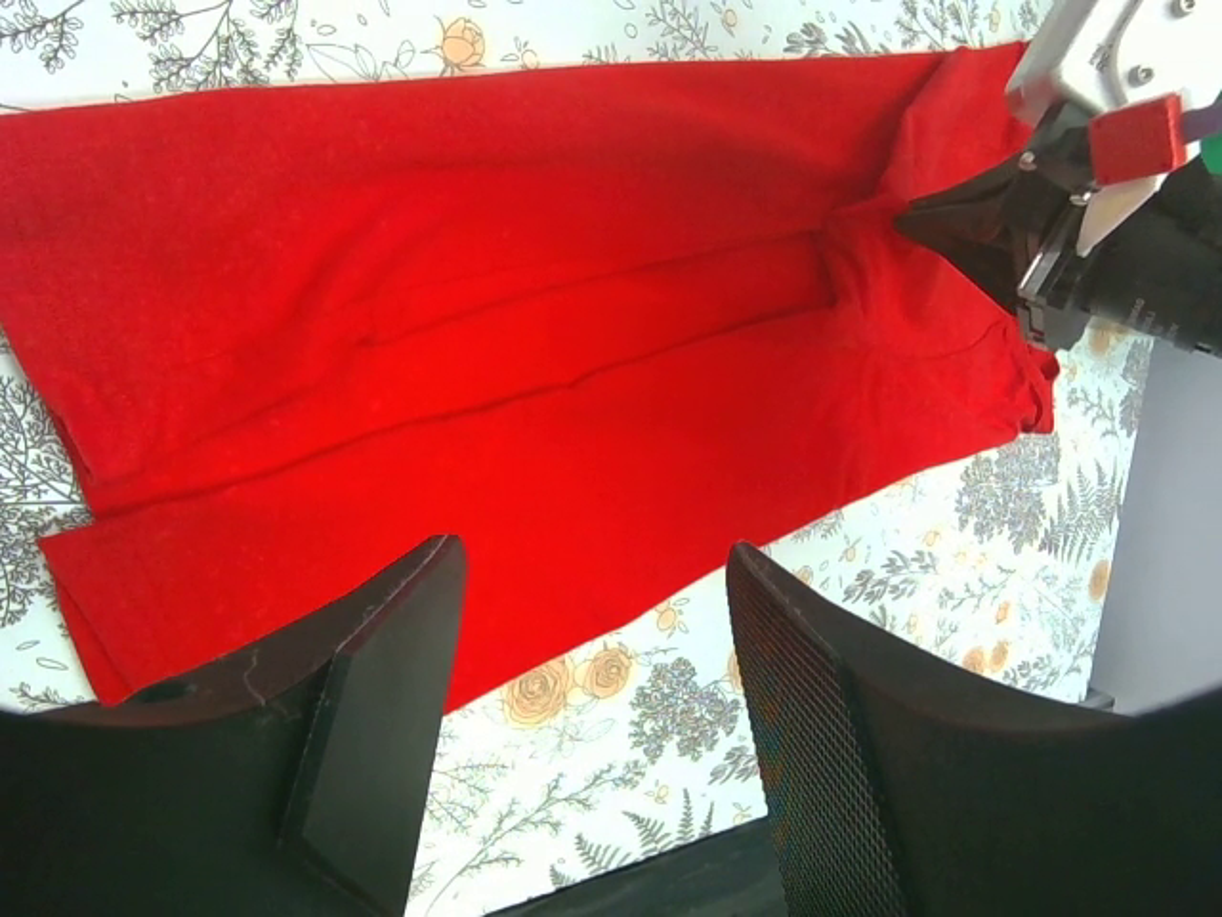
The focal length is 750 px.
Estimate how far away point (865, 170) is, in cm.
41.2
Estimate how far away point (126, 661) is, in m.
0.251
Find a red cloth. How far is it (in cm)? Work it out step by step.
Position in the image: (600, 323)
Edges: (510, 75), (548, 658)
Size in the image = sqrt((548 - 510)^2 + (658 - 75)^2) = 584 px
Real size: about 25.2 cm
Distance = focal length * real size / size in the image = 750 * 25.2 / 584 = 32.4 cm
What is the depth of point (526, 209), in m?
0.307
